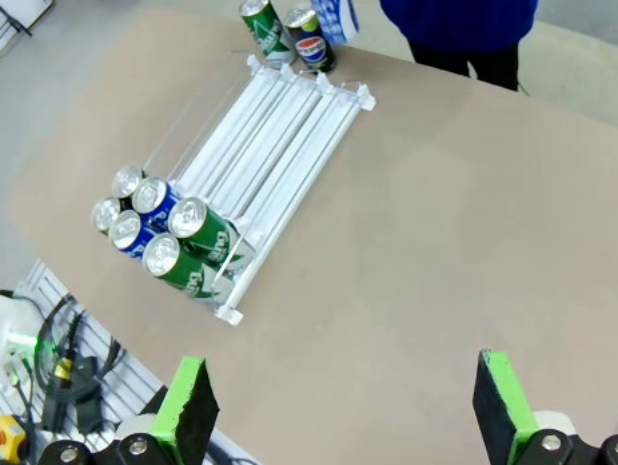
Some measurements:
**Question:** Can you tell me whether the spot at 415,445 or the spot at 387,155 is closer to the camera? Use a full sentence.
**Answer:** Between the spot at 415,445 and the spot at 387,155, the one that comes first in depth is the spot at 415,445.

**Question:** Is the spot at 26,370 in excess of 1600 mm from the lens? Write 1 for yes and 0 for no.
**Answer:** 0

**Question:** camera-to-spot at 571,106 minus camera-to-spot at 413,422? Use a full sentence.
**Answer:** Along the optical axis, the spot at 571,106 is offset behind the spot at 413,422 by 951 mm.

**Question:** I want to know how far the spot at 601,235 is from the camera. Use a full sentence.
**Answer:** The camera sees the spot at 601,235 at a depth of 481 mm.

